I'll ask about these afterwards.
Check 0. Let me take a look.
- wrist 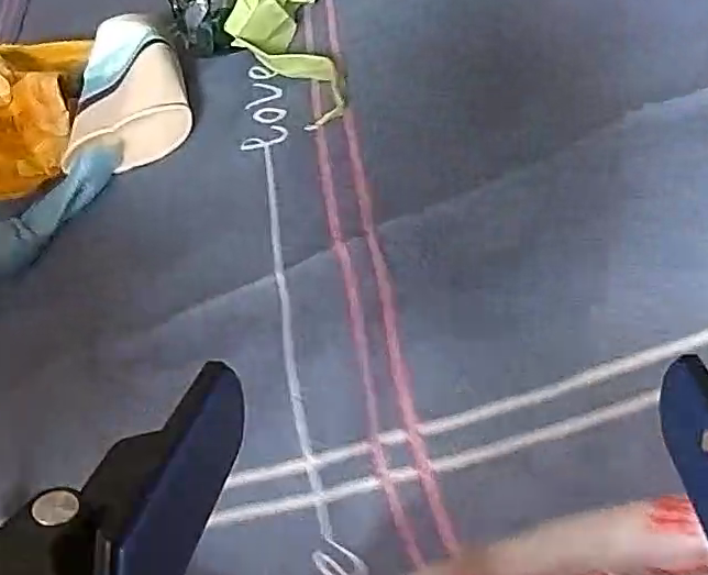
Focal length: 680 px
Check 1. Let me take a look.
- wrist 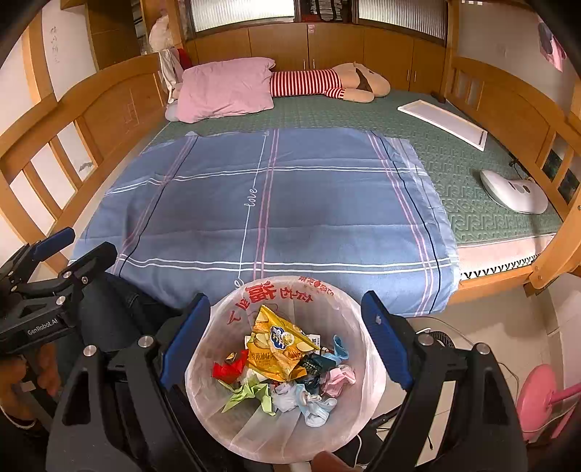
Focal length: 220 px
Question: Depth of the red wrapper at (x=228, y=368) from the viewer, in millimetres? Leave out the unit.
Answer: 307

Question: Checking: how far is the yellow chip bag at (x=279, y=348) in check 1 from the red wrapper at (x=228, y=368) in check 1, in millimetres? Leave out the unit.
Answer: 93

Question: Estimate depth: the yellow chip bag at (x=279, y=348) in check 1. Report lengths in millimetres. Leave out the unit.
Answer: 314

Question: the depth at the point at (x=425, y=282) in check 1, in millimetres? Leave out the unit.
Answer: 377

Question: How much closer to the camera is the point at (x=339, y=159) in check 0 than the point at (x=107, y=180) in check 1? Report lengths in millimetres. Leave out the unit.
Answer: 370

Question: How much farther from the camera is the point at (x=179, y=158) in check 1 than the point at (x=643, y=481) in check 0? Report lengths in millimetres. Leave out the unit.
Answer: 518

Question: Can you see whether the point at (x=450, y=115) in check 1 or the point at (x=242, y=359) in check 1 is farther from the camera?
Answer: point at (x=450, y=115) in check 1

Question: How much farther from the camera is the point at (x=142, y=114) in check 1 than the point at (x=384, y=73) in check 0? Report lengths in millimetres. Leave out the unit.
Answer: 525

